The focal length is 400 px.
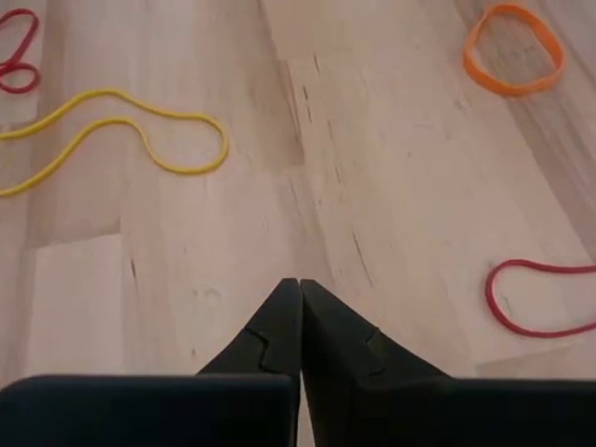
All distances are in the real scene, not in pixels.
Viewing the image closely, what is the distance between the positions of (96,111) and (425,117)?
177 millimetres

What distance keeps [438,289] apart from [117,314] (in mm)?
138

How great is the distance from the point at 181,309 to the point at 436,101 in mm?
167

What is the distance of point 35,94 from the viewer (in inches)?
8.50

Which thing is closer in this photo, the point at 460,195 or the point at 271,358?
the point at 271,358

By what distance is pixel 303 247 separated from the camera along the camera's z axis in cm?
18.1

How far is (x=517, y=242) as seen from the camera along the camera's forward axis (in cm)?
18.6

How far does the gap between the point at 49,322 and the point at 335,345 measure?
0.15 meters

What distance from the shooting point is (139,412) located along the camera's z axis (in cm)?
3.3

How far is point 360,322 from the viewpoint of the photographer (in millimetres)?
79

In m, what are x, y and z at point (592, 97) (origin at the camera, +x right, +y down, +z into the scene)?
(0.154, -0.066, 0.222)

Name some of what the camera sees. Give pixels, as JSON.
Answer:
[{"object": "red band", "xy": [580, 298]}, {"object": "yellow band", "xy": [103, 122]}]

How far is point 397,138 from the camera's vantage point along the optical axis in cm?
20.8

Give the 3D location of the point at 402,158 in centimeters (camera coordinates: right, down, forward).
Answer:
(5.1, -3.2, 20.3)

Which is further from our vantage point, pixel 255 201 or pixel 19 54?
pixel 19 54

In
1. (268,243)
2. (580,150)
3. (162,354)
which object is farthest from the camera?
(580,150)

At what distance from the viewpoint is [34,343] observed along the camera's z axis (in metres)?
0.16

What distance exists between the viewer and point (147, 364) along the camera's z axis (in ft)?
0.52
